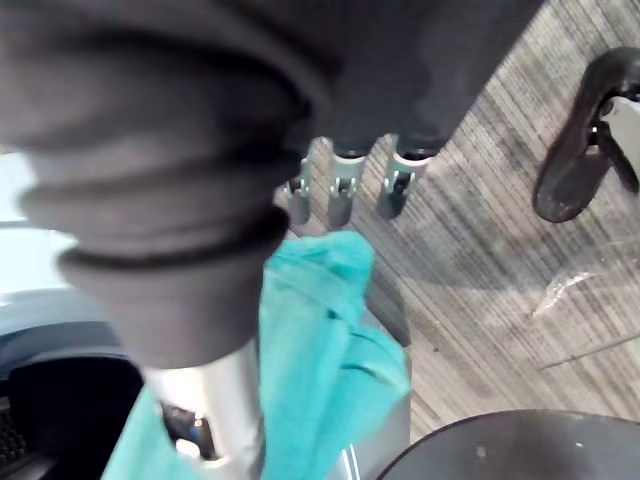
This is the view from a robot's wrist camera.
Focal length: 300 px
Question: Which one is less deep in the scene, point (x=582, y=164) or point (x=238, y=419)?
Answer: It's point (x=238, y=419).

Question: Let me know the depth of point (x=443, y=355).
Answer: Somewhere near 22.9 in.

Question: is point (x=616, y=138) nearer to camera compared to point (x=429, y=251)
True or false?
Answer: True

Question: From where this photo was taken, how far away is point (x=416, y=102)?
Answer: 3.1 in, roughly.

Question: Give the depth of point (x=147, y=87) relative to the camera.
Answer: Close to 1.6 in.

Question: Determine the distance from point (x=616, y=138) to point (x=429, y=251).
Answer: Around 10.0 in, point to point.

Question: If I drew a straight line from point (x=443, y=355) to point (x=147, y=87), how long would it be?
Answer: That's roughly 25.5 in.

